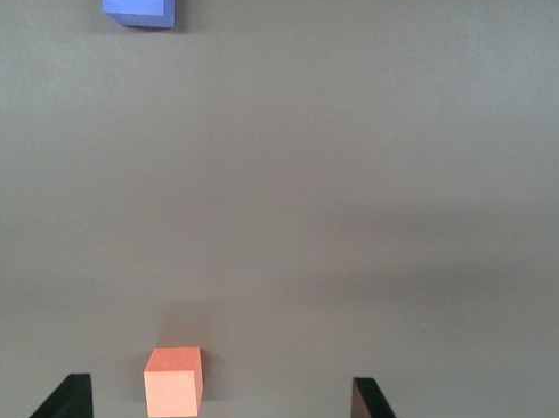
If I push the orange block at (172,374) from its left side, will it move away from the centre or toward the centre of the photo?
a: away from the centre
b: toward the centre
b: toward the centre
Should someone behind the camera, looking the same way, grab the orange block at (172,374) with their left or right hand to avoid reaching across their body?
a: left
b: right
a: left
